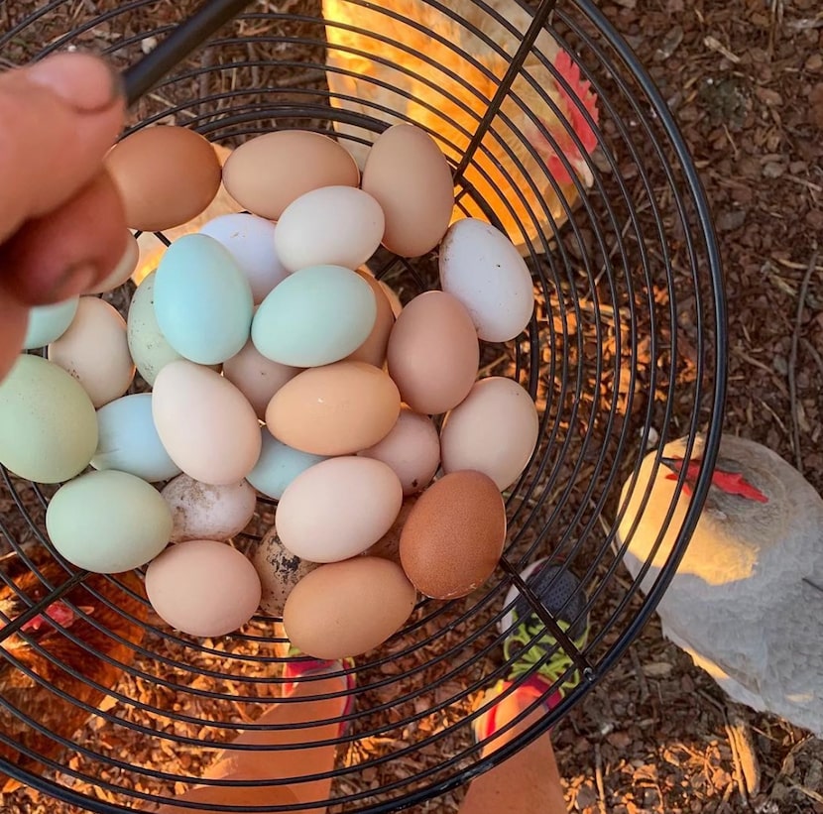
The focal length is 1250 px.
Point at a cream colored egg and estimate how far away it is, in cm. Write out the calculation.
Pixel: (205, 423)
Edges: (166, 366), (243, 478)
Span in the image = √((243 − 166)² + (478 − 366)²) = 136 px
True span ≈ 5.6 cm
Depth = focal length × true span ÷ span in the image = 1250 × 5.6 ÷ 136 = 51.5 cm
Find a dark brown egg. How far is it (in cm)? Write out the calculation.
Pixel: (454, 535)
Edges: (428, 596), (480, 472)
Span in the image = √((480 − 428)² + (596 − 472)²) = 134 px
True span ≈ 5.6 cm
Depth = focal length × true span ÷ span in the image = 1250 × 5.6 ÷ 134 = 52.2 cm
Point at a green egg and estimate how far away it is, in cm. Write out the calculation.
Pixel: (108, 522)
Edges: (46, 519), (171, 524)
Span in the image = √((171 − 46)² + (524 − 519)²) = 125 px
True span ≈ 5.2 cm
Depth = focal length × true span ÷ span in the image = 1250 × 5.2 ÷ 125 = 52.0 cm
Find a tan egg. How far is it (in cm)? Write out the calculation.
Pixel: (286, 170)
Edges: (223, 182), (351, 157)
Span in the image = √((351 − 223)² + (182 − 157)²) = 130 px
True span ≈ 5.7 cm
Depth = focal length × true span ÷ span in the image = 1250 × 5.7 ÷ 130 = 54.8 cm
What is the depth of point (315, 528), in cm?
52.3
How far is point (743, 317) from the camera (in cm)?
71.3
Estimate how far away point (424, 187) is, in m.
0.543
